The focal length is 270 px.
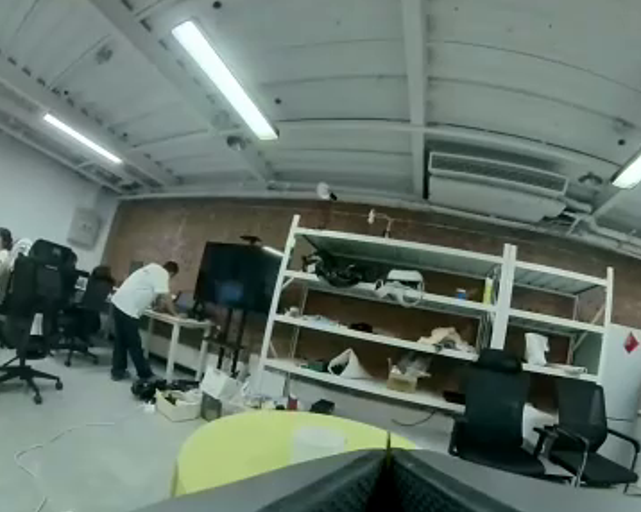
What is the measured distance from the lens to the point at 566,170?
222.2 cm

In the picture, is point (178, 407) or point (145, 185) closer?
point (178, 407)

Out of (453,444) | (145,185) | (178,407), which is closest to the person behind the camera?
(453,444)

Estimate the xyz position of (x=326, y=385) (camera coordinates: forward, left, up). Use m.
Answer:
(2.950, -0.028, -1.496)

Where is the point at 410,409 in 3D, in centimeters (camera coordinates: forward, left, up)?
(251.8, -93.8, -165.0)

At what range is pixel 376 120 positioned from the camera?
2.646 metres

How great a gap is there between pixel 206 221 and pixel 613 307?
6135 mm

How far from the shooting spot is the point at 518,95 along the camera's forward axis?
71.35 inches

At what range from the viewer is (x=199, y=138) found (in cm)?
393.1

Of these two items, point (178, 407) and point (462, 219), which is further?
point (462, 219)

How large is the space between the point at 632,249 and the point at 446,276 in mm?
2534

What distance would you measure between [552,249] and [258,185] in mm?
4298

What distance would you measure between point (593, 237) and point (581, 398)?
2.091 m

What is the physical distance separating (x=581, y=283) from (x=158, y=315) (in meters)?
4.991

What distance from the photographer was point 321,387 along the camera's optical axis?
296.5 cm

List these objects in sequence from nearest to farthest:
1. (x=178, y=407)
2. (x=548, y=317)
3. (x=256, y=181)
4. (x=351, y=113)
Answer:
(x=548, y=317)
(x=178, y=407)
(x=351, y=113)
(x=256, y=181)

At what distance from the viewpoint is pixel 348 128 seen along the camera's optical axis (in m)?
2.802

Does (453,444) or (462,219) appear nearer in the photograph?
(453,444)

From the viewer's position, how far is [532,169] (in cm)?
214.4

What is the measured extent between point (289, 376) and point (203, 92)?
11.168ft

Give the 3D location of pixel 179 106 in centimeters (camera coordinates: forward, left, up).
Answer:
(325.2, 176.2, 187.0)

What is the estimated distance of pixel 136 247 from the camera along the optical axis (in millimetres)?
5360

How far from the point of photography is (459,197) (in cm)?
290.1
